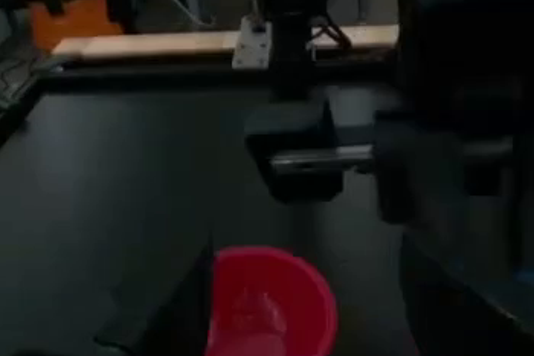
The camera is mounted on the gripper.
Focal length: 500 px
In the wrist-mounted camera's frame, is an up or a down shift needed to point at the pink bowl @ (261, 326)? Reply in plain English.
Down in the wrist-cam view.
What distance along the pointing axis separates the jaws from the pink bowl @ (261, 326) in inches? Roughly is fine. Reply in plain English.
Something like 8 inches.
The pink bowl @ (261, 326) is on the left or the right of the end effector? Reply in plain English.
Left for the pink bowl @ (261, 326).
